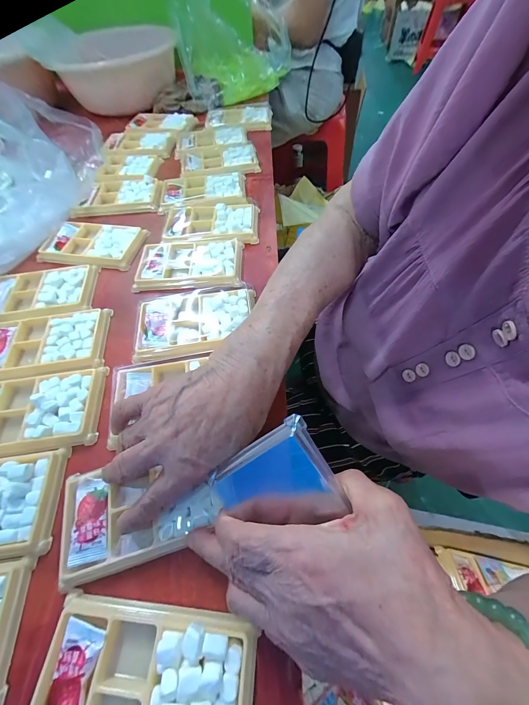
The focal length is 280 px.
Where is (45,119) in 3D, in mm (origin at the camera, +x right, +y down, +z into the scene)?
(-434, -462, 556)

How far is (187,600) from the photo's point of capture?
0.196 m

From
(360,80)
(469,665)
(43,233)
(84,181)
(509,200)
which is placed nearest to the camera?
(469,665)

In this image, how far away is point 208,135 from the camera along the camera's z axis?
1.748ft

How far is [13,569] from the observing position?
0.205m

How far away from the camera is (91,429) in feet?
0.854

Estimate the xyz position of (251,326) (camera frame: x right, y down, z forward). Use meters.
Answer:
(-0.010, -0.020, 0.219)

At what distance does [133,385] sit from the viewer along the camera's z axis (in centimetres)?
27.8

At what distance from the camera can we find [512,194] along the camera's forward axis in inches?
6.33

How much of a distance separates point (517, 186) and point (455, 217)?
3.4 cm

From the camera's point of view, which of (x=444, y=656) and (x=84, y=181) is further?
(x=84, y=181)

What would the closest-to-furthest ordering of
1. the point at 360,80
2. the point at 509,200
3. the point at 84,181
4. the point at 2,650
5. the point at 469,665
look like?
the point at 469,665, the point at 509,200, the point at 2,650, the point at 84,181, the point at 360,80

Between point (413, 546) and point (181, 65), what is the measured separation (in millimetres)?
921

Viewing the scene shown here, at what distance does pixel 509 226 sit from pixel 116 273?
1.332ft

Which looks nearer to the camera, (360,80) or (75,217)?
(75,217)

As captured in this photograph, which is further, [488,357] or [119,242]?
[119,242]

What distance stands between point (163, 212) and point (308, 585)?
0.474 m

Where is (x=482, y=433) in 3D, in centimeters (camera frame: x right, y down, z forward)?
(17.0, 6.3, 21.9)

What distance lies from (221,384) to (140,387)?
125 millimetres

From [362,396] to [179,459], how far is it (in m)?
0.247

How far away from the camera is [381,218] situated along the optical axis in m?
0.238

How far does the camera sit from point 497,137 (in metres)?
0.159

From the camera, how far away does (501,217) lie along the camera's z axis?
16.7cm
